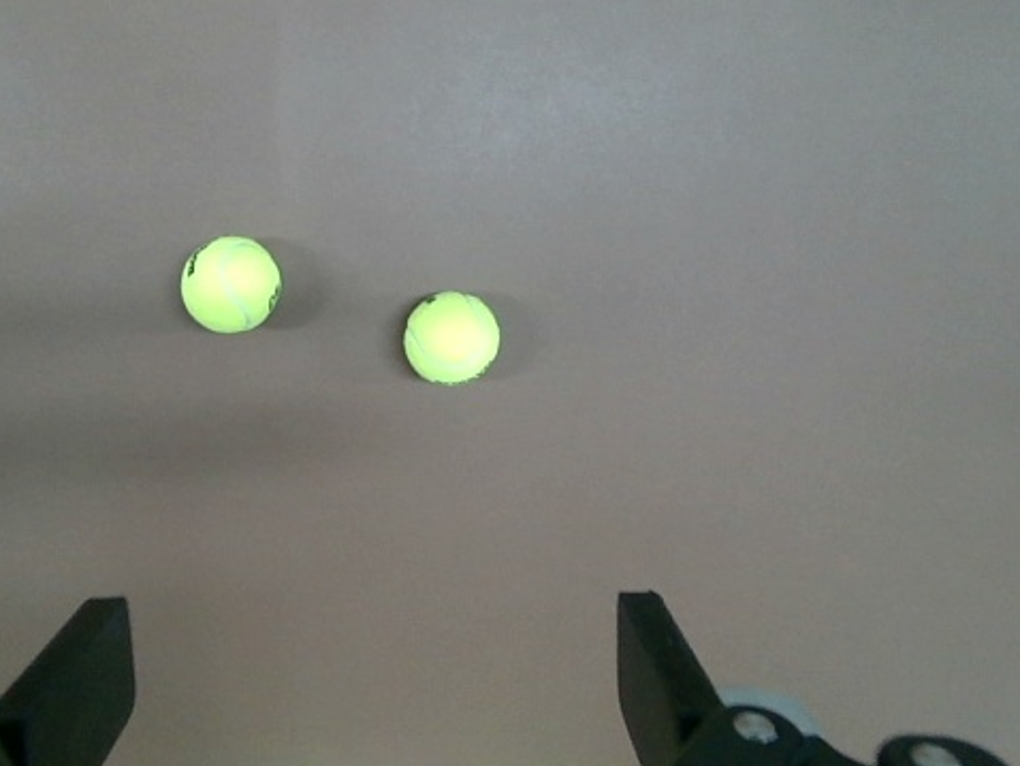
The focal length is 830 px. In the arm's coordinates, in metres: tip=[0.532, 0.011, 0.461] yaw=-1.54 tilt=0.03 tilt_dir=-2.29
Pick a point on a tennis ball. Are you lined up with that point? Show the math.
Tennis ball: pixel (233, 282)
Where the gripper would land: (395, 304)
Offset right in the image ≈ -0.106 m
Offset up in the image ≈ 0.025 m
Image right, in the arm's axes = (cos(yaw), sin(yaw)) = (cos(-1.54), sin(-1.54)) = (0.031, -1.000)
Image up, in the arm's axes = (-sin(yaw), cos(yaw)) = (1.000, 0.031)
Move = offset right × image right + offset up × image up = -0.106 × (0.031, -1.000) + 0.025 × (1.000, 0.031) = (0.022, 0.107) m
Target = tip + move = (0.532, 0.011) + (0.022, 0.107) = (0.554, 0.118) m
Distance to move = √(0.022² + 0.107²) = 0.109 m
Lined up (within 0.02 m)? 0.109 ≥ 0.02, so no
